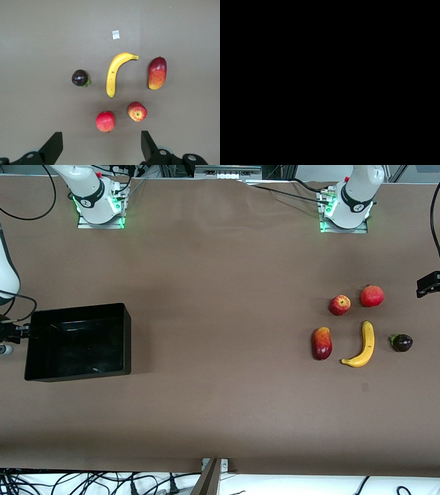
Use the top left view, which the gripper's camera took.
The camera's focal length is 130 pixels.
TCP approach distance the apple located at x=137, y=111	13 inches
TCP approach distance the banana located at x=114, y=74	13 inches
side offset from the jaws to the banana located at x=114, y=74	1 inch right
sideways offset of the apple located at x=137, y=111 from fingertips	4 inches right
